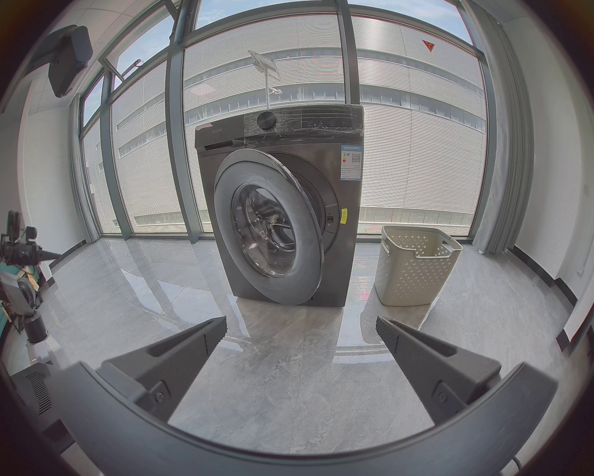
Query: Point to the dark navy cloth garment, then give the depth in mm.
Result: no dark navy cloth garment visible
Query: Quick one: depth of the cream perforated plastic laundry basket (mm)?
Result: 582
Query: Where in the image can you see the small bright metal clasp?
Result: no small bright metal clasp in this image
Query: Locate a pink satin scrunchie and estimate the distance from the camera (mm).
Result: not in the image
